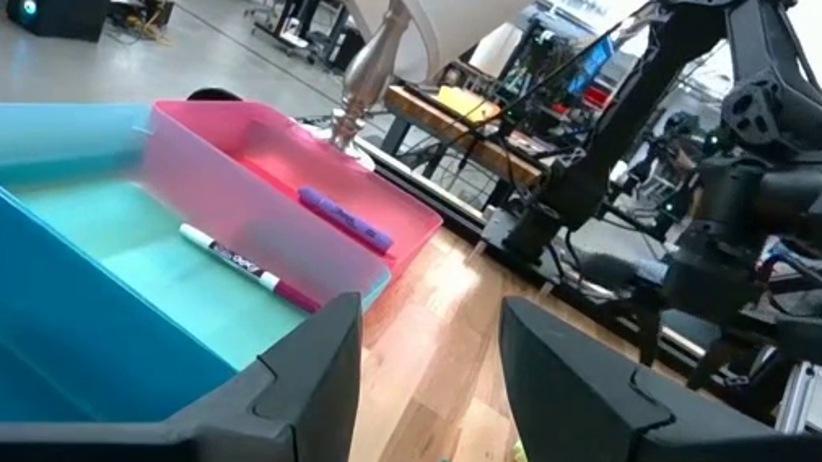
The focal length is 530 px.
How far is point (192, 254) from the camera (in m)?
0.405
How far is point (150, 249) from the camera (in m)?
0.386
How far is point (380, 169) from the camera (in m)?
0.811
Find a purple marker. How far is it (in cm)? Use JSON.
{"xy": [373, 233], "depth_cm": 57.3}
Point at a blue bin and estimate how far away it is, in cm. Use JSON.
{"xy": [15, 339], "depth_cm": 26.0}
